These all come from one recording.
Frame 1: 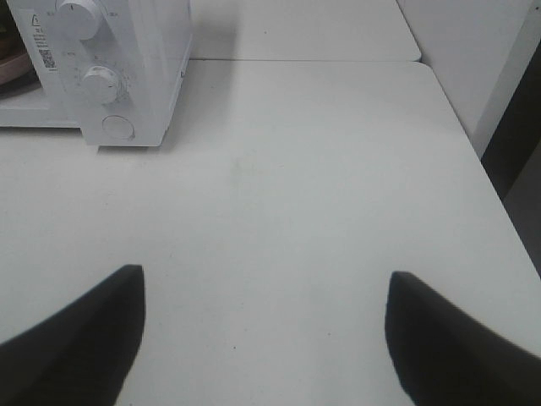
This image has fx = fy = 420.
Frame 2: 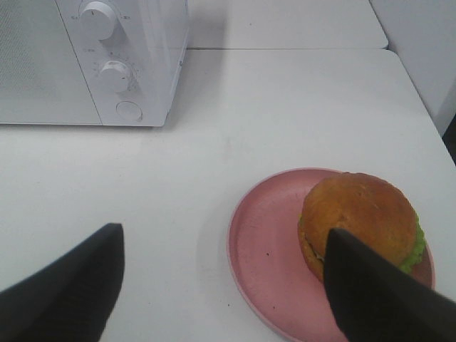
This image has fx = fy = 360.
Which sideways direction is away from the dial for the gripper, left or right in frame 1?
right
